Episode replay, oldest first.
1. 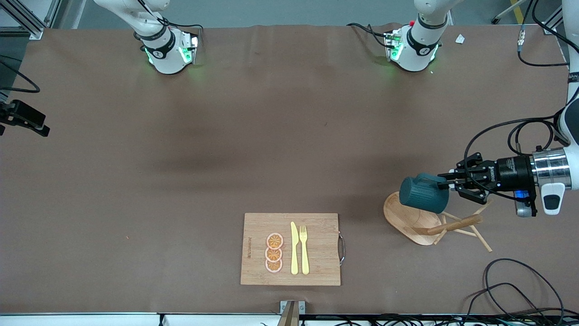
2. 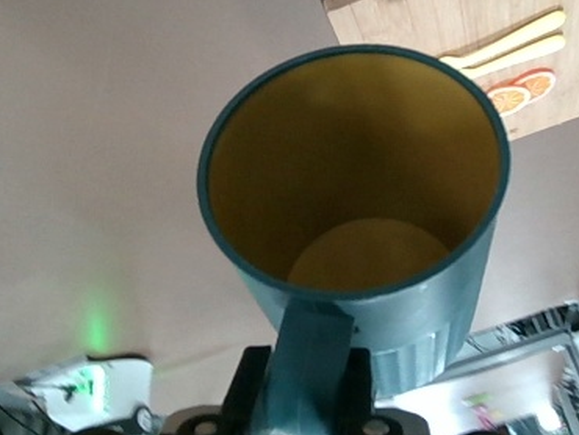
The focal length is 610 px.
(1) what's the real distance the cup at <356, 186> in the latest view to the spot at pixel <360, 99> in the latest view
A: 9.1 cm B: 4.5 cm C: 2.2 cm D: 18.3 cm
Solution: B: 4.5 cm
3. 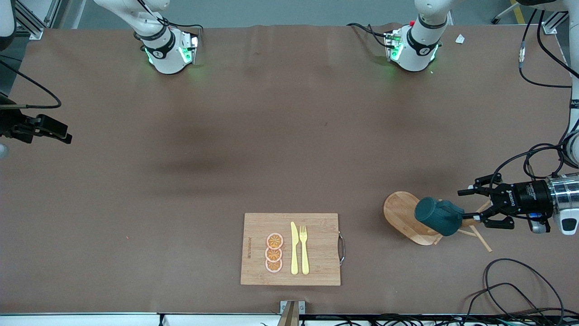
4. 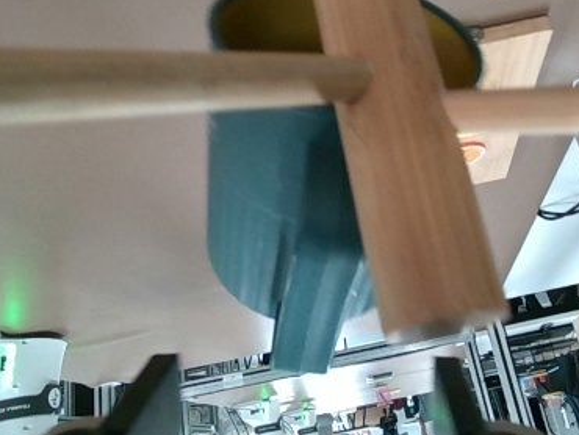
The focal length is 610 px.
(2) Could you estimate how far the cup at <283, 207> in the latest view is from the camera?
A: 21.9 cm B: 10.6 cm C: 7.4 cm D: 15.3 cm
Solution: D: 15.3 cm
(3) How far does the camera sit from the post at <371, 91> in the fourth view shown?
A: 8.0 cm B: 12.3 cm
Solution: B: 12.3 cm
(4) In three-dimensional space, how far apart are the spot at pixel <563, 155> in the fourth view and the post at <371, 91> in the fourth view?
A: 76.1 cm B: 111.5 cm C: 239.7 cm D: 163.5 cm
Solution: A: 76.1 cm
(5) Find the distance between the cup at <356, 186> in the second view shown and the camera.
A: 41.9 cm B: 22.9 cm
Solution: B: 22.9 cm
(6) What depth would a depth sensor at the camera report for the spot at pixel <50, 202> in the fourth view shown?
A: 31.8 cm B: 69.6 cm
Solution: B: 69.6 cm
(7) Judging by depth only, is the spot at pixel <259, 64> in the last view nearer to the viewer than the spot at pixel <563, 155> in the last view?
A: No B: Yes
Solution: B: Yes
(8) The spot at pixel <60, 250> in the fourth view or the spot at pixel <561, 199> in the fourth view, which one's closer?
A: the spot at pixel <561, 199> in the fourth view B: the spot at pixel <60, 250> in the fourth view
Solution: B: the spot at pixel <60, 250> in the fourth view
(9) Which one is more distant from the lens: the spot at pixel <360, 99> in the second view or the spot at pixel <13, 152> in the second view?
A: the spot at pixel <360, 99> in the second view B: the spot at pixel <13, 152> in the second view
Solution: B: the spot at pixel <13, 152> in the second view
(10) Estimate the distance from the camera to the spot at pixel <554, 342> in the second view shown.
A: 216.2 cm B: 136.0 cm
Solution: A: 216.2 cm
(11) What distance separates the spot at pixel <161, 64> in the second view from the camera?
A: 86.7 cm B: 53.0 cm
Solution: B: 53.0 cm
